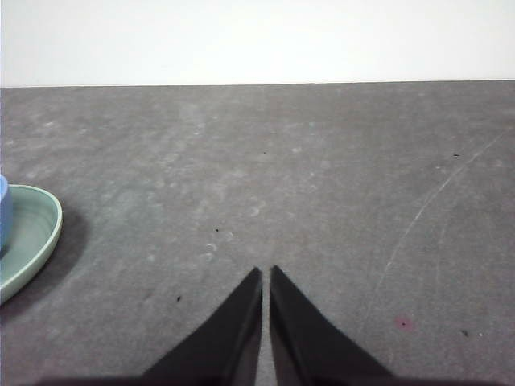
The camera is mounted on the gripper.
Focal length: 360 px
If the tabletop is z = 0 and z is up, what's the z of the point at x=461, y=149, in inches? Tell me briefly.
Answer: Its height is 0 in.
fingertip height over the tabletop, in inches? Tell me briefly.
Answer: The drop is 5 in.
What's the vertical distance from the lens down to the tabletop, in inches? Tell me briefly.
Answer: The camera is at 8 in.
